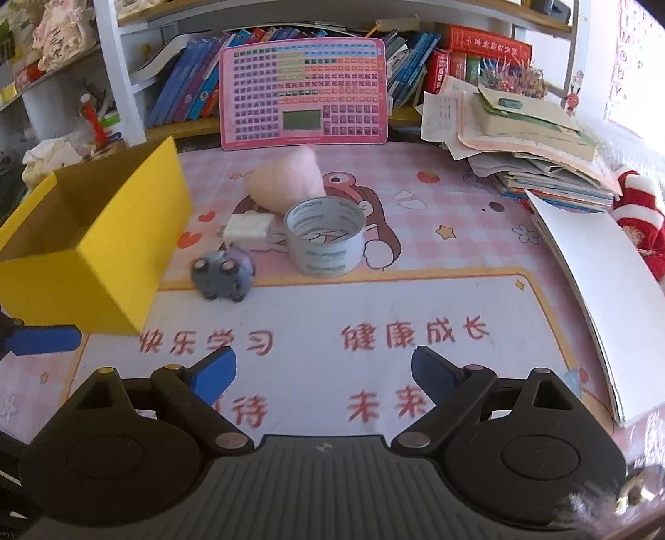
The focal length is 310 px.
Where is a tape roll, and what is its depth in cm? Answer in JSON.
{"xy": [315, 222], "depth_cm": 35.7}
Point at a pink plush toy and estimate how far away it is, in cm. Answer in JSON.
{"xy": [278, 184], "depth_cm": 33.9}
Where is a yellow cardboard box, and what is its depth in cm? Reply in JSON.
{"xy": [86, 248], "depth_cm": 19.1}
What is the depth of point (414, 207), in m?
0.394
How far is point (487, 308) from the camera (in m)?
0.277
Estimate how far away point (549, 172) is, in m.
0.357
